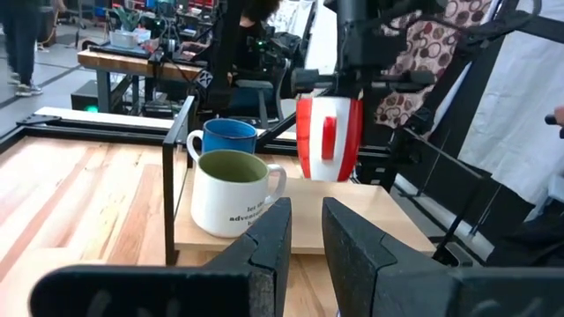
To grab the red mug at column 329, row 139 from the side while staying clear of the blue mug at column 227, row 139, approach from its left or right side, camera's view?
right
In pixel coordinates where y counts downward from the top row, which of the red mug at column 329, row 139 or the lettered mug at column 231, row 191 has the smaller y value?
the red mug
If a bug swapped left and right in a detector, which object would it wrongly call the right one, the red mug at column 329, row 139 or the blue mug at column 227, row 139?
the blue mug
